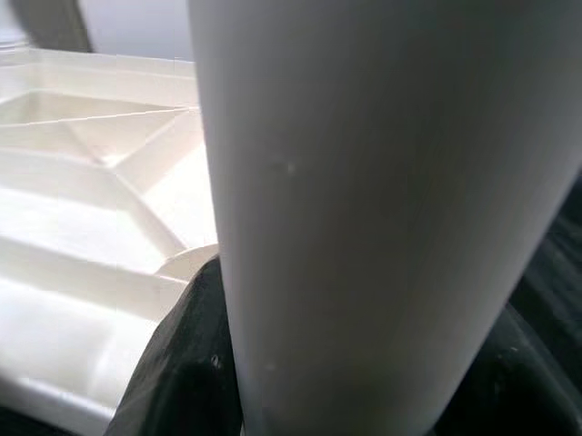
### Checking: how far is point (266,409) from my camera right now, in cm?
6.2 cm

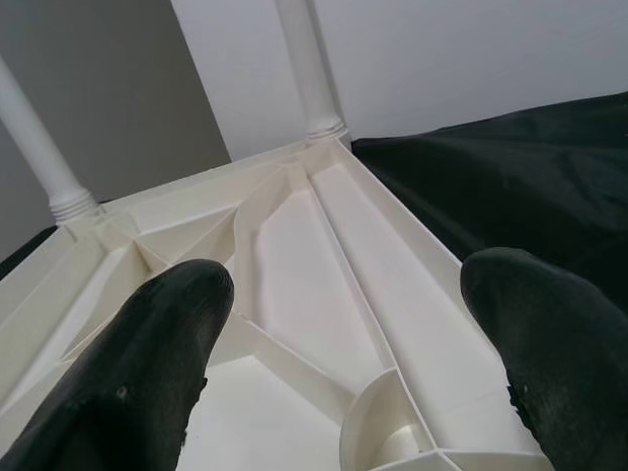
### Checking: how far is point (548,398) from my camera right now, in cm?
7.2 cm

